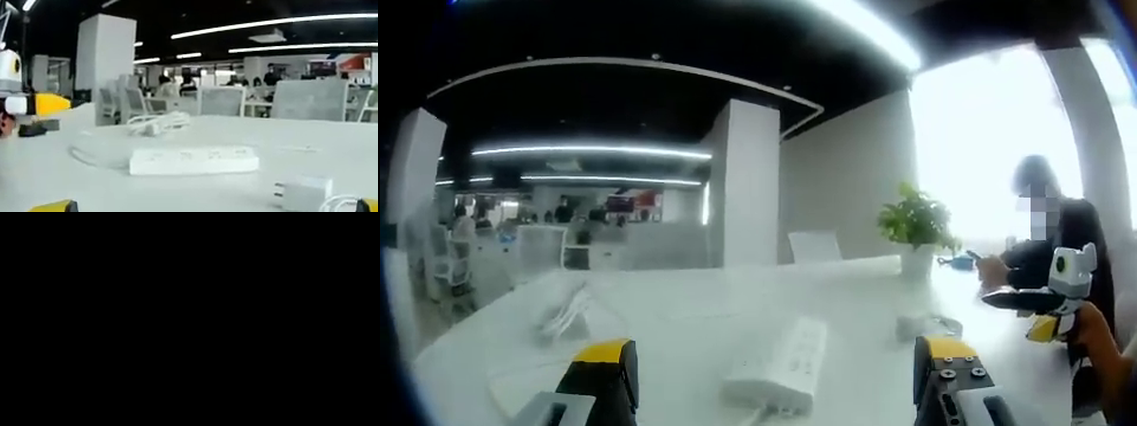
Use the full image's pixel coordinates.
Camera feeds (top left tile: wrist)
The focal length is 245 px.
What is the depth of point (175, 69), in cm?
519.4
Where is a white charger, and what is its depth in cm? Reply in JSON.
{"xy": [301, 193], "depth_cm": 23.1}
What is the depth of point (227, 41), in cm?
506.1
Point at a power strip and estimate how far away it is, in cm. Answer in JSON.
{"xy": [195, 159], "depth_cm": 37.8}
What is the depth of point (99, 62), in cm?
429.0
